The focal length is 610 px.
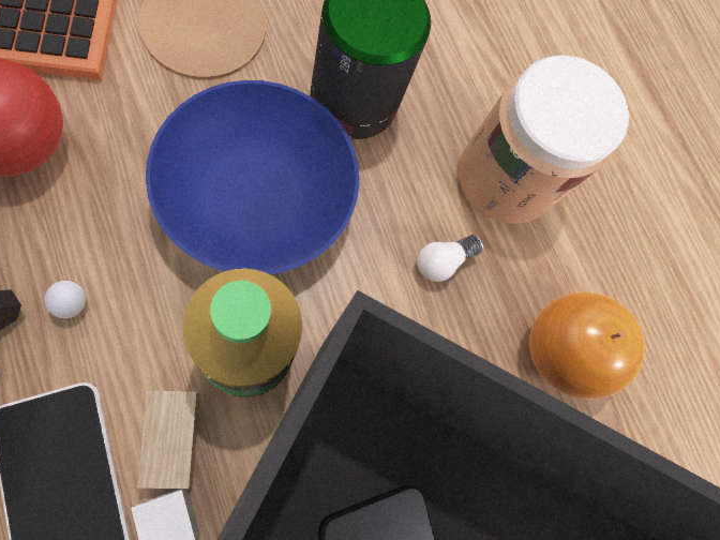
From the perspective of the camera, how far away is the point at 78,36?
0.468 meters

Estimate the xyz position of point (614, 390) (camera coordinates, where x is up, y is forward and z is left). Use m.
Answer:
(-0.082, 0.419, -0.172)

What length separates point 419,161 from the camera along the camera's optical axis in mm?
501

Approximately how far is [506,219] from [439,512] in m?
0.225

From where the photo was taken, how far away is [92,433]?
0.398m

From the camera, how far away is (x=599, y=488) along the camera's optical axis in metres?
0.384

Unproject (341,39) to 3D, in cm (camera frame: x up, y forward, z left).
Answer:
(15.0, 39.3, 1.2)

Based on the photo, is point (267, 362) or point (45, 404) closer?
point (267, 362)

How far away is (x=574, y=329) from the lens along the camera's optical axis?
0.413m

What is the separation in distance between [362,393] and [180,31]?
329mm

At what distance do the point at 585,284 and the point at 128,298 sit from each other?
0.354 metres

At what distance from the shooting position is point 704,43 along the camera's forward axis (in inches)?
22.86

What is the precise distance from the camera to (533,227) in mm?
501

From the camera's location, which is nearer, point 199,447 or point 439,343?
point 439,343

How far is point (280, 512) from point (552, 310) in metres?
0.234

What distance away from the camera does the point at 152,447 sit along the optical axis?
1.274ft

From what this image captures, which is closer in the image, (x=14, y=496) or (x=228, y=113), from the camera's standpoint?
(x=14, y=496)
